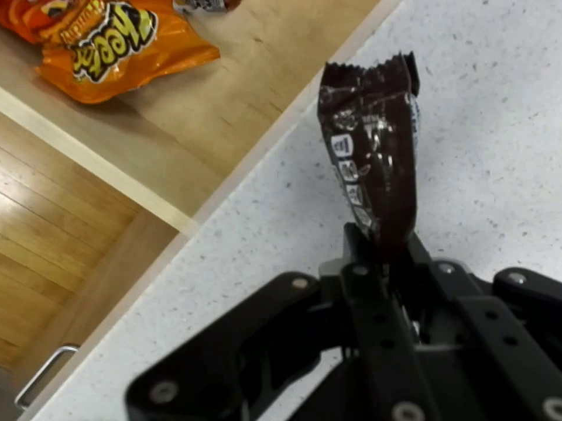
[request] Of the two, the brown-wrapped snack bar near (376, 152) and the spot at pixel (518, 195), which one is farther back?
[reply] The more distant is the spot at pixel (518, 195).
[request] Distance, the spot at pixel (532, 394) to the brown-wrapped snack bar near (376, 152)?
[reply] Close to 2.9in.
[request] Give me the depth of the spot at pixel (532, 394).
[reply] Roughly 2.8in.
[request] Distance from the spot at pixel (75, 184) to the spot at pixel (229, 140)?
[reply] About 37.6in.
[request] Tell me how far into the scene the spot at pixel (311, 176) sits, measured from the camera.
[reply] Looks like 7.8in.
